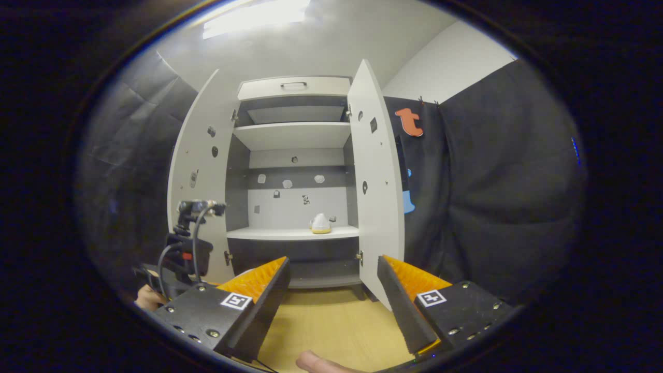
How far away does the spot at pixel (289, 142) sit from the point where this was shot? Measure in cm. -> 78.3 cm
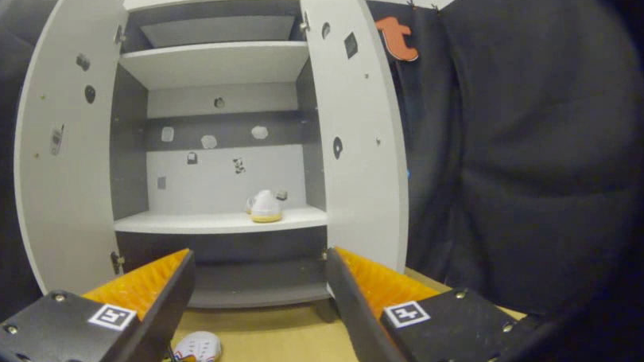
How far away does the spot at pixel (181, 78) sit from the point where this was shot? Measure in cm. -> 61.6 cm
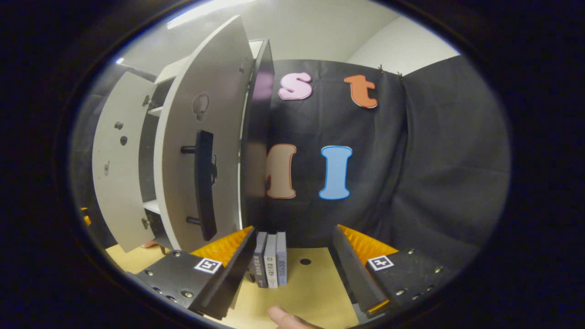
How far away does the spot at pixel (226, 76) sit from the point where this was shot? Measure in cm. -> 20.5 cm
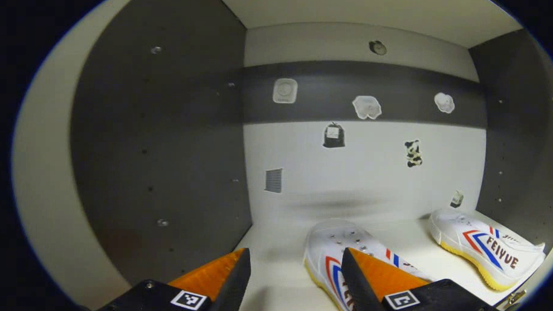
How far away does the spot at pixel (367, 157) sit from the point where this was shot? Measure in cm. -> 27.4 cm
